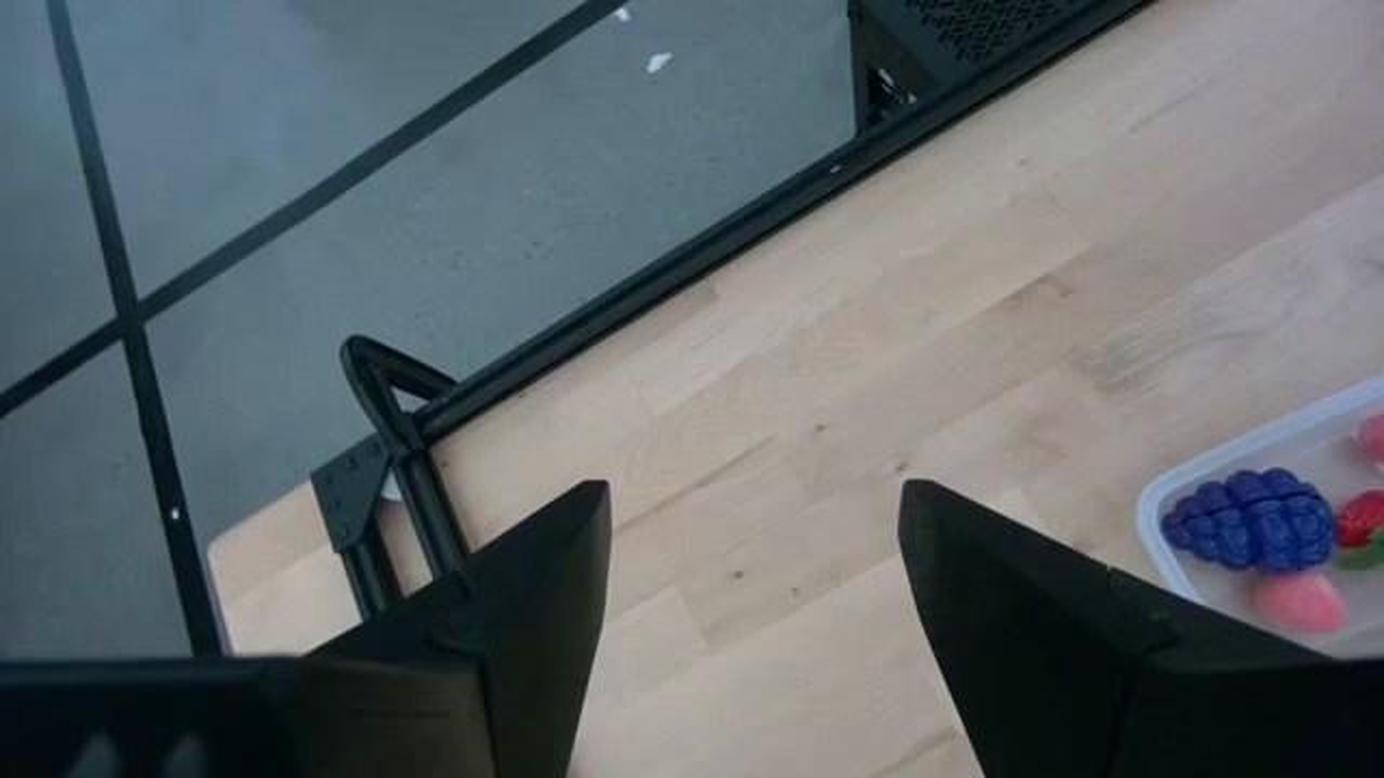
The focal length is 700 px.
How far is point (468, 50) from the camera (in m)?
1.680
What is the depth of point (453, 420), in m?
0.466
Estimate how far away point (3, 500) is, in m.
1.699
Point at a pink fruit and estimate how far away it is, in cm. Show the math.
Position in the image: (1300, 604)
Edges: (1300, 573), (1300, 629)
Size in the image = 629 - 573 = 56 px
Actual size ≈ 2.6 cm
Depth = focal length × actual size / size in the image = 700 × 2.6 / 56 = 32.5 cm
